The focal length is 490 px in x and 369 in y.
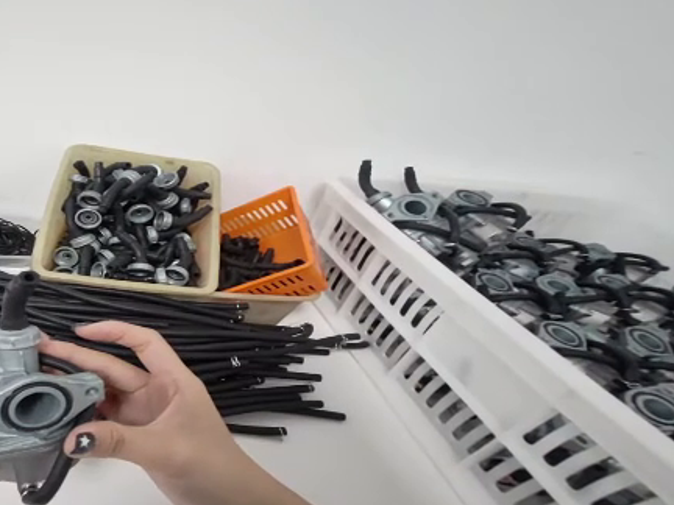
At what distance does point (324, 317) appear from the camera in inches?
20.27

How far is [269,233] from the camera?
1.755 feet

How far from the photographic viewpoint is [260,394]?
381mm

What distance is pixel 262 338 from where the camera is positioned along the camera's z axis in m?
0.400

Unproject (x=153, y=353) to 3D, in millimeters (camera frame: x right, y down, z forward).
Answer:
(-86, 67, 235)

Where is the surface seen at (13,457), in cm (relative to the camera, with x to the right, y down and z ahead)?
(-12.3, 11.2, 16.4)

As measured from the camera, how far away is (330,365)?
44.9cm

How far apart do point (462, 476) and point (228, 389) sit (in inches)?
6.67

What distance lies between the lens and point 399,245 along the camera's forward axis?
0.445 metres

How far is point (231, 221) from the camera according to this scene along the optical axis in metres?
0.522

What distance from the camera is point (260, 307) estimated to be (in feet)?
1.451

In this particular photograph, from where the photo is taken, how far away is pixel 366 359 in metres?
0.473

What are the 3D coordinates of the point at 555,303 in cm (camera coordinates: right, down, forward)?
(17.4, 6.2, 54.2)

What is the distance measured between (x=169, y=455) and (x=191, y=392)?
0.147 ft
